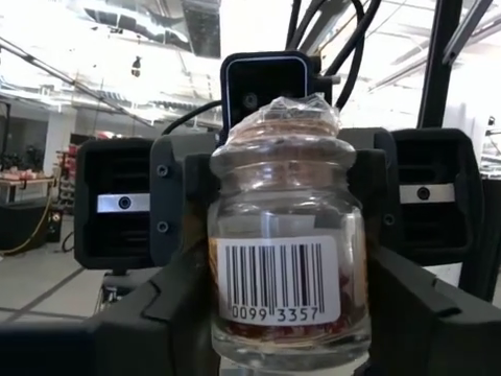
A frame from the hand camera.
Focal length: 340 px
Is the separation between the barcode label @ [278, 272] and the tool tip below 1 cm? No
